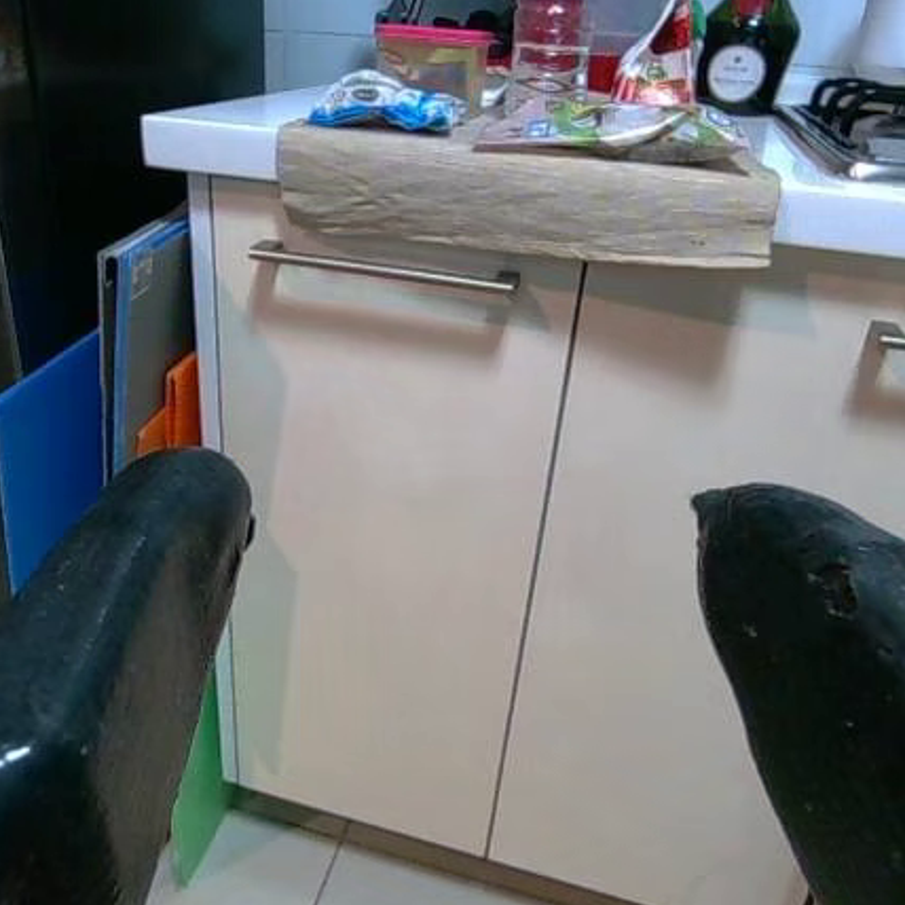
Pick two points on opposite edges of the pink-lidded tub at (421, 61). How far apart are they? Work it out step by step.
Real span ≈ 8.7 cm
Opposite edges: (378, 54), (484, 72)
Span in the image = sqrt((484 - 378)^2 + (72 - 54)^2) = 108 px
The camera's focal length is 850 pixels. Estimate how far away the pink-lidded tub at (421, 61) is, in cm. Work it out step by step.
Depth = focal length * real span / span in the image = 850 * 8.7 / 108 = 68.5 cm
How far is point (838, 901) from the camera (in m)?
0.071
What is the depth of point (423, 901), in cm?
87.8
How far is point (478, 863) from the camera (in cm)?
89.5
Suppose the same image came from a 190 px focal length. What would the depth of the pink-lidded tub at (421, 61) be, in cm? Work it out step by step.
Depth = focal length * real span / span in the image = 190 * 8.7 / 108 = 15.3 cm
